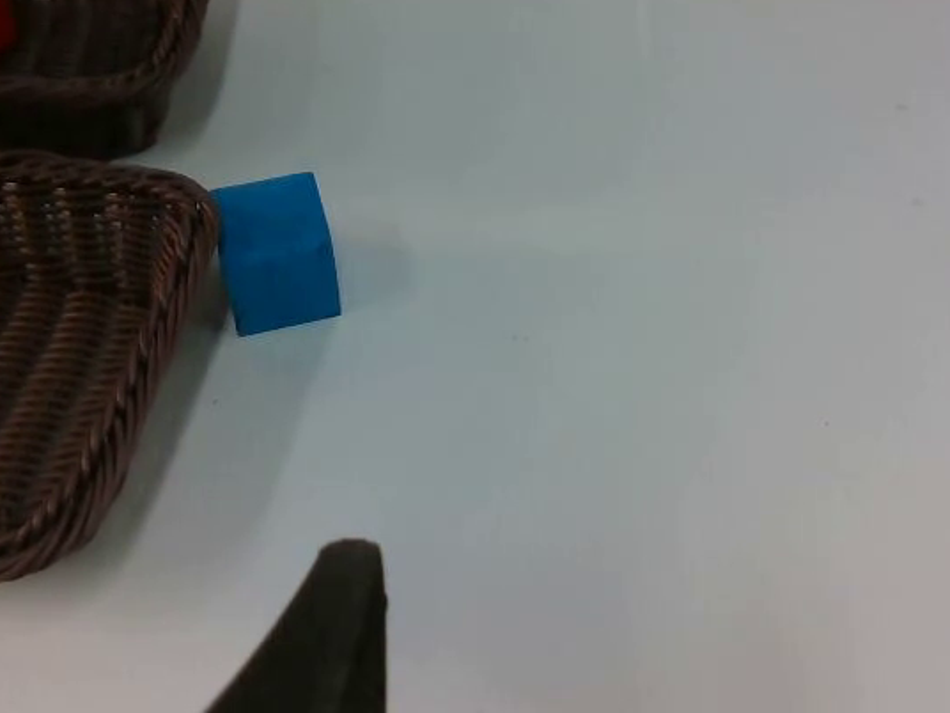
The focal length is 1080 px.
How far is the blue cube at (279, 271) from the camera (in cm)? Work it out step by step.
Real span: about 6.6 cm
Opposite edges: (261, 182), (290, 325)
Span in the image = sqrt((290 - 261)^2 + (325 - 182)^2) = 146 px
Depth = focal length * real span / span in the image = 1080 * 6.6 / 146 = 48.8 cm
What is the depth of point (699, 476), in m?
0.445
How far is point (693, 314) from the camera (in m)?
0.500
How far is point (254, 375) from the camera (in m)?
0.484
